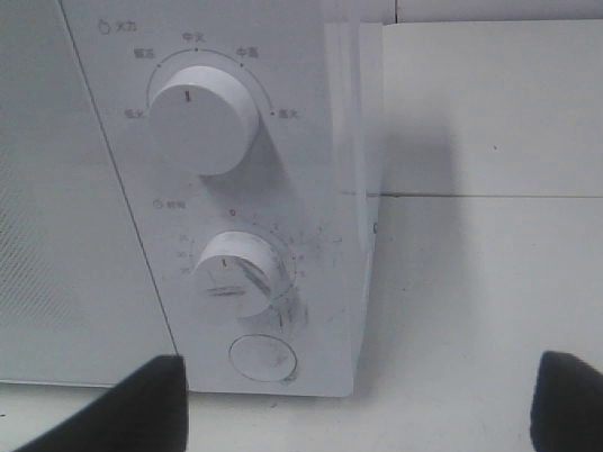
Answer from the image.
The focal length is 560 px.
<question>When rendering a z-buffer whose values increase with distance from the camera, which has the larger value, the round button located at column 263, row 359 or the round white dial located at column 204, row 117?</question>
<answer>the round button</answer>
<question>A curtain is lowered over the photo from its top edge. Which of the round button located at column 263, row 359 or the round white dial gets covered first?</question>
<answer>the round white dial</answer>
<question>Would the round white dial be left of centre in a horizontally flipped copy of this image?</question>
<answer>no</answer>
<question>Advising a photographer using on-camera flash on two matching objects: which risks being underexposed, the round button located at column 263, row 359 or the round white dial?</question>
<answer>the round button</answer>
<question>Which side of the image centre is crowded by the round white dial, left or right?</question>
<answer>left</answer>
